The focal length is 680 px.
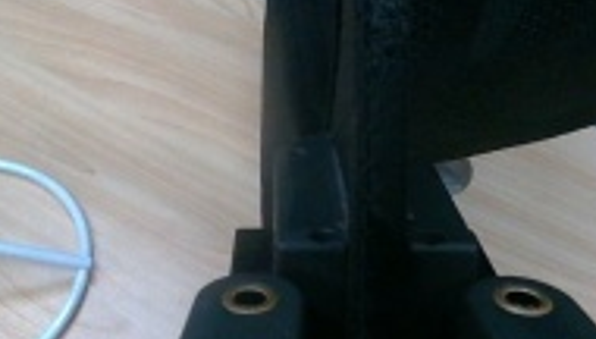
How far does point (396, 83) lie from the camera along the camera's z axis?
69mm

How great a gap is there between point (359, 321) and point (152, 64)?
362 millimetres

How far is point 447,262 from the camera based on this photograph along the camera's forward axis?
0.080m

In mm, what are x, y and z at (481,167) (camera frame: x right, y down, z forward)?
(98, -1, 367)

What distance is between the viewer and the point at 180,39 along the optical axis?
434 millimetres

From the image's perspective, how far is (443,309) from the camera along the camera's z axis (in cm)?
8.1

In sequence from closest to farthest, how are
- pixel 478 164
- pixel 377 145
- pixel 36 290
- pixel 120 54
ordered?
pixel 377 145
pixel 36 290
pixel 478 164
pixel 120 54

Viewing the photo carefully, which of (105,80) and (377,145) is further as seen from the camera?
(105,80)

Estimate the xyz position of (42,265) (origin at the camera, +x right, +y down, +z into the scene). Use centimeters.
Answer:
(-11.6, 4.3, 30.6)

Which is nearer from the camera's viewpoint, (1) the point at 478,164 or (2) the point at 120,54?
(1) the point at 478,164

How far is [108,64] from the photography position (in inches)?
16.26

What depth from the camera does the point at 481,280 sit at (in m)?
0.080

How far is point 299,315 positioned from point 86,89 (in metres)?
0.352

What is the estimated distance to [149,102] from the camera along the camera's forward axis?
15.38 inches

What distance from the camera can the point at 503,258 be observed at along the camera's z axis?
0.327 metres

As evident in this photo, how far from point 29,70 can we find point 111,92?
0.055 meters

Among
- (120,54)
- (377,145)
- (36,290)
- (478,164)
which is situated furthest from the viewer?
(120,54)

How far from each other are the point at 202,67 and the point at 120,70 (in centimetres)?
4.9

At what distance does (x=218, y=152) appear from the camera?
0.366 metres

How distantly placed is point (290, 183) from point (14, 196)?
0.278 meters

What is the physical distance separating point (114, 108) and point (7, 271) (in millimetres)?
117

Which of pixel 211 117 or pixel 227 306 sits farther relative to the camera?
pixel 211 117

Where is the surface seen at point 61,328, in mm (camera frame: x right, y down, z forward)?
(-99, 66, 282)
